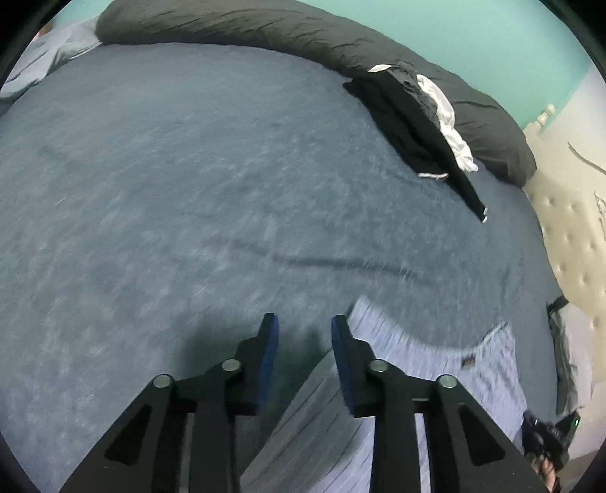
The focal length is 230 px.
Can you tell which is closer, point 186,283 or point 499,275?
point 186,283

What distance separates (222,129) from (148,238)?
16.5cm

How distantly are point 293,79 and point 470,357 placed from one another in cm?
57.0

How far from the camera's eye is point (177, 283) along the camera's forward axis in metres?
0.146

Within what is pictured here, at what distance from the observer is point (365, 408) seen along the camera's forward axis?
0.065 metres

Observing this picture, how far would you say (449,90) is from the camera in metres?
0.503

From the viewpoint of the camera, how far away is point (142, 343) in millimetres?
118

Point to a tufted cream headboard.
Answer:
(568, 227)

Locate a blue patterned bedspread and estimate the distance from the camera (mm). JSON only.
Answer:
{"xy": [189, 170], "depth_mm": 192}

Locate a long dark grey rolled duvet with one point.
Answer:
[264, 27]

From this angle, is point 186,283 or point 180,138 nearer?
point 186,283

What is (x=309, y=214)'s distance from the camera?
22.0 cm

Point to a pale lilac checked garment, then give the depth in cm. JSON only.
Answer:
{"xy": [435, 364], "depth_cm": 19.7}

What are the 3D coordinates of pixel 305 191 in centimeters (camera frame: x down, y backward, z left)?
(-7.0, -23.4, -0.1)

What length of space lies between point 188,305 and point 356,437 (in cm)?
16.1

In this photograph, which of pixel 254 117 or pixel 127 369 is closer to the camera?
pixel 127 369

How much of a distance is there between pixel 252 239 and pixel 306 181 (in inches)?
3.83

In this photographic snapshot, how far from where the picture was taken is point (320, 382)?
15.4 cm

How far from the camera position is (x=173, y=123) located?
21.5 centimetres

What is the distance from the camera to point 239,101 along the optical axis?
0.278 metres

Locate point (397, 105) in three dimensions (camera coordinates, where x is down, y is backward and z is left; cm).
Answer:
(-33.0, -39.5, -19.9)
